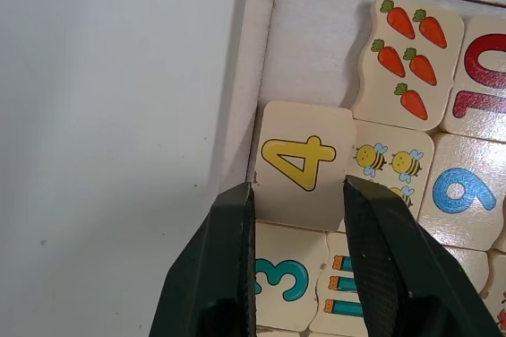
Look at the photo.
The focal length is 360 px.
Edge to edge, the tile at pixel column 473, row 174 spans 26 mm.
